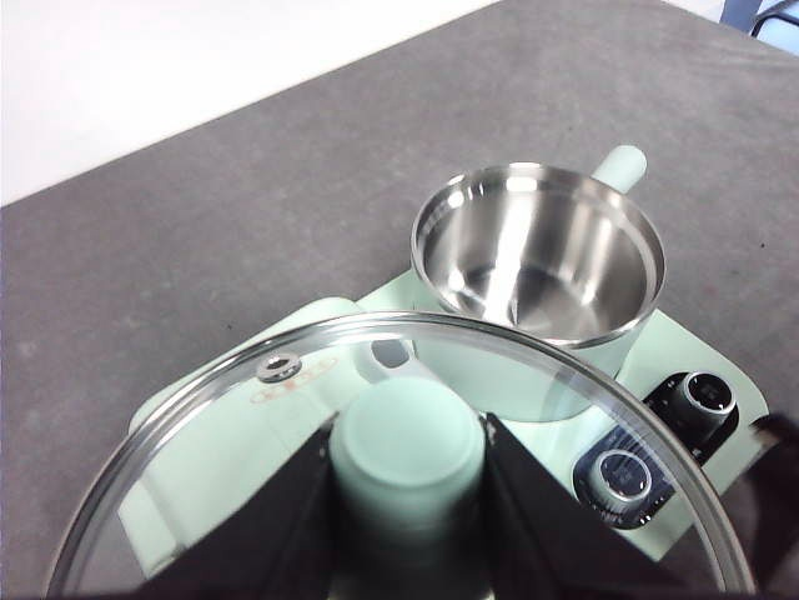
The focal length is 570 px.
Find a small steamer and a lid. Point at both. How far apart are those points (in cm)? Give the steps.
Small steamer: at (626, 226), depth ≈ 38.0 cm
Lid: at (225, 425), depth ≈ 16.0 cm
Gap across the image ≈ 21.4 cm
Depth gap = 38.0 − 16.0 = 22.0 cm
Straight-line distance = √(gap across the image² + depth gap²) = √(21.4² + 22.0²) = 30.7 cm
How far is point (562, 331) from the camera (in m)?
0.417
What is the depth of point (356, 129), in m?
0.671
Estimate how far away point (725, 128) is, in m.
0.675
